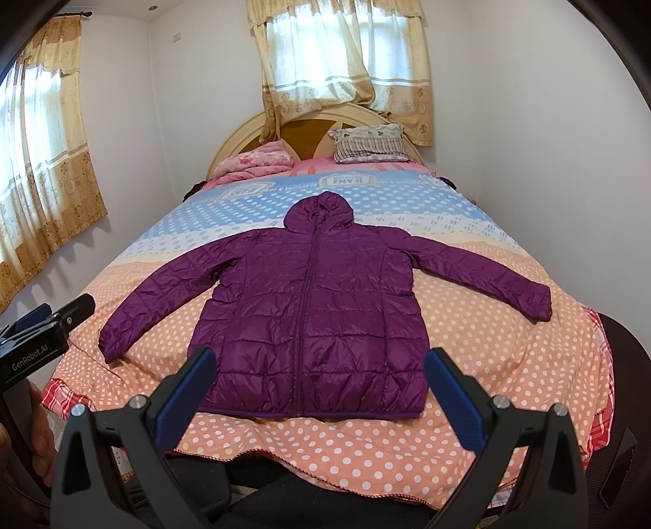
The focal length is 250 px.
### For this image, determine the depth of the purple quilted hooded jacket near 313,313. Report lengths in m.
0.395

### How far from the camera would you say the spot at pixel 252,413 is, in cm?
31.3

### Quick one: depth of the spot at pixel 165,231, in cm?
104.0

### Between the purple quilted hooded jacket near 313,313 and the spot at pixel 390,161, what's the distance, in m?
1.622

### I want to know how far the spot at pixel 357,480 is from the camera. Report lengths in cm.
22.6

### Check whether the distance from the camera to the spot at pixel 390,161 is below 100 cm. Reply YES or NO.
NO

